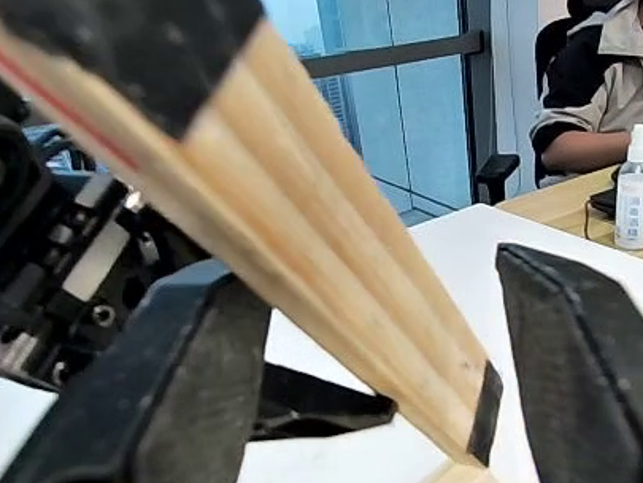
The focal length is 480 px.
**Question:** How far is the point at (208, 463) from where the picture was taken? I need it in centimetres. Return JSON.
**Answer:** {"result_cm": 7}

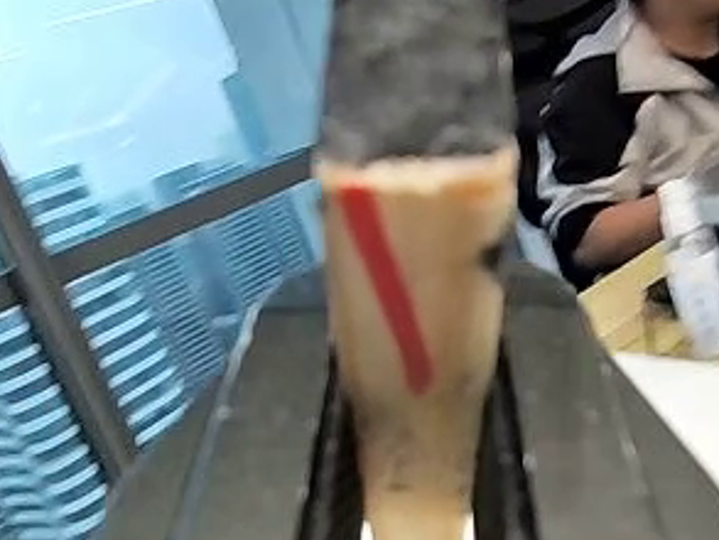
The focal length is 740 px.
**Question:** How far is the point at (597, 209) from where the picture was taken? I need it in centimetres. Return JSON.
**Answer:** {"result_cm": 112}

